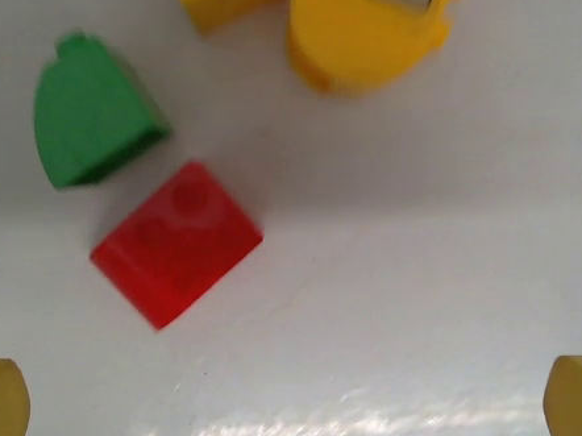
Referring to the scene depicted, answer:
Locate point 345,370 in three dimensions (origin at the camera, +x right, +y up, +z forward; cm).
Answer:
(1.8, -5.1, 17.6)

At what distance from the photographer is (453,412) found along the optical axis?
0.589 feet

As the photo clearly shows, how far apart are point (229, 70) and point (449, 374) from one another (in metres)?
0.125

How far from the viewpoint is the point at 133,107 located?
13.2cm

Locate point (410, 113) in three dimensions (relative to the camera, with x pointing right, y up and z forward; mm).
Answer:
(39, 34, 168)

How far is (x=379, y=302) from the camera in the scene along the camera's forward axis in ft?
0.571

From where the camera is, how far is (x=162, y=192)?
0.482ft

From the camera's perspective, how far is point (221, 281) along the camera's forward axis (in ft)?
0.558

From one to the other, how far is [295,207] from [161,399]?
0.078 metres

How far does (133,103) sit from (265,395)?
0.104m

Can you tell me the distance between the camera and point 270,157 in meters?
0.167

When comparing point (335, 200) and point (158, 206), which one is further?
point (335, 200)

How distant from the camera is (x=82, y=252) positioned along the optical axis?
16.7 centimetres

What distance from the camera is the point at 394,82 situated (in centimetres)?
16.7

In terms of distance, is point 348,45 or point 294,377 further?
point 294,377

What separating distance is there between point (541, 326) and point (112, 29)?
17.2 cm

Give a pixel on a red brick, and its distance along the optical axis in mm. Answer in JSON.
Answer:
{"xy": [177, 241], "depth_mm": 149}
